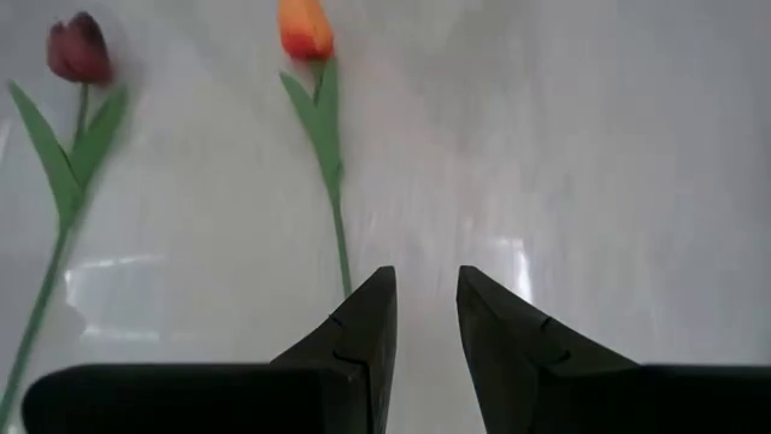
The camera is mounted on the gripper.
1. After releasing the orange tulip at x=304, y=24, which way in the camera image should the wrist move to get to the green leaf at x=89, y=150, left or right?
left
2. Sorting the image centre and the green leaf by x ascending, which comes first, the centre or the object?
the object
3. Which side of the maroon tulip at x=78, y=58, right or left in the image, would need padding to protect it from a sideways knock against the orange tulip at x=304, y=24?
right
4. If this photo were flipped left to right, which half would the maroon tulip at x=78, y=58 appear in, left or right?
right
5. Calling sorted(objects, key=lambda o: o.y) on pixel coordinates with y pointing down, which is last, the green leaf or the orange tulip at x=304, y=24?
the green leaf
